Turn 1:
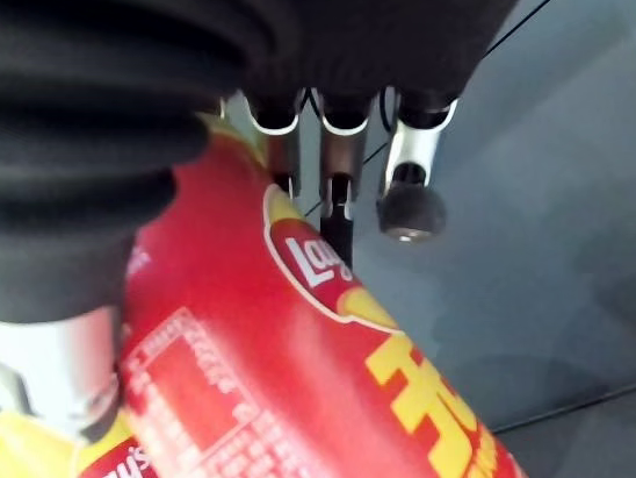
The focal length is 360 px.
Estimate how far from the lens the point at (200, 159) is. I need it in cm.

Roughly 9.7 cm

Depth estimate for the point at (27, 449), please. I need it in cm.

Roughly 11.8 cm

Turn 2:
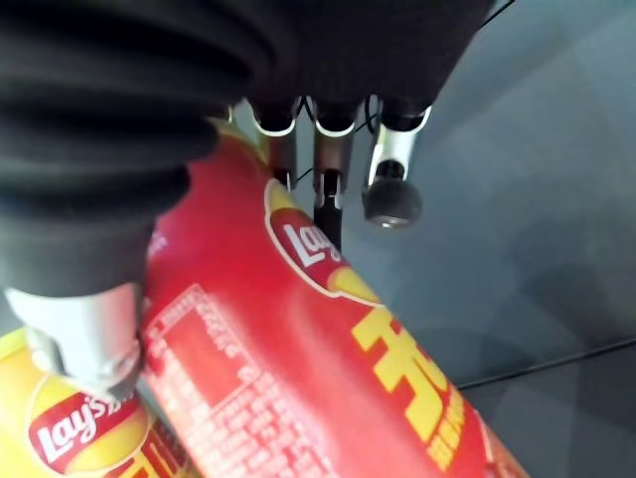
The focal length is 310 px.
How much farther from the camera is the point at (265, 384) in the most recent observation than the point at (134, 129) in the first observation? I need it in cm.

3.1 cm

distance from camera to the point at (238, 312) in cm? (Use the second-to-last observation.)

Roughly 8.2 cm

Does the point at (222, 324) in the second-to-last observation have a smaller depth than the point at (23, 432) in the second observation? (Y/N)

Y

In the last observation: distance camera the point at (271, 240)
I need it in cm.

Roughly 9.0 cm

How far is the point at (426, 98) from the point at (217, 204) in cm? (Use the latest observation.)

Roughly 6.1 cm

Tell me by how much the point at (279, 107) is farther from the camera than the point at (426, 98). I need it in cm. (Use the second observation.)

Roughly 3.1 cm

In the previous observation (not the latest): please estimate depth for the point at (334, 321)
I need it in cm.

Roughly 8.6 cm

